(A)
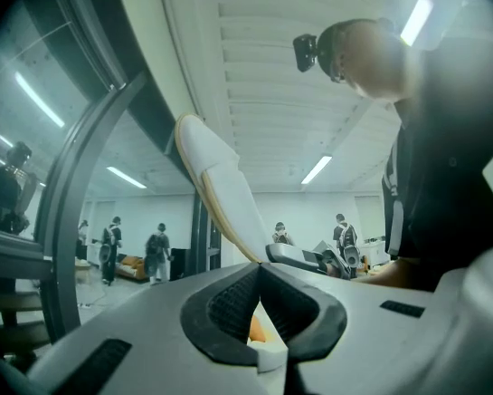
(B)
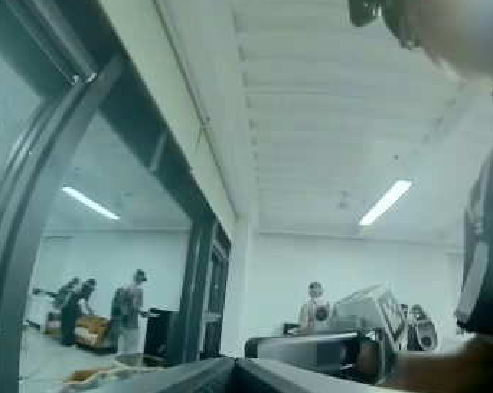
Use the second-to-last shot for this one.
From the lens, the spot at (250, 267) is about 0.1 meters away.
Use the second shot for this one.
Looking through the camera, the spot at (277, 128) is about 2.2 meters away.
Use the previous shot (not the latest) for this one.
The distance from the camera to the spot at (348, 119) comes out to 1.6 meters.
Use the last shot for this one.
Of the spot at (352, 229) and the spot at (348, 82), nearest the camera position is the spot at (348, 82).
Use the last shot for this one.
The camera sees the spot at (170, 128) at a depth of 1.2 meters.
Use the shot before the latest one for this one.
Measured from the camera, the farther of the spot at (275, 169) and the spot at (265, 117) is the spot at (275, 169).
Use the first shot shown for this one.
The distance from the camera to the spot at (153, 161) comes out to 2.7 meters.
